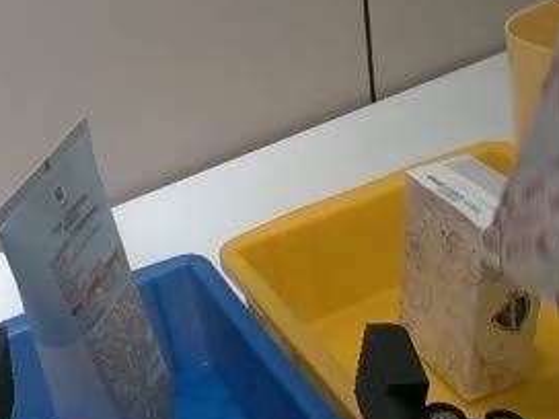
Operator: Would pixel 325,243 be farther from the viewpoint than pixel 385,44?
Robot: No.
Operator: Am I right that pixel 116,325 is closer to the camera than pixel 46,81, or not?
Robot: Yes.
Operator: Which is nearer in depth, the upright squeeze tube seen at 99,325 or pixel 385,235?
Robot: The upright squeeze tube seen at 99,325.
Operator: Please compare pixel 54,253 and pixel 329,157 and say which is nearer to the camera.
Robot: Pixel 54,253.
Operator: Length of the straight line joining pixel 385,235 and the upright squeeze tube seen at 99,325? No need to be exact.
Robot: Approximately 0.20 m.
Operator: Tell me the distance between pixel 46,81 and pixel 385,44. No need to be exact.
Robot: Approximately 0.30 m.
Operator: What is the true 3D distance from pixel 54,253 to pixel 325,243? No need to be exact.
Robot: Approximately 0.20 m.
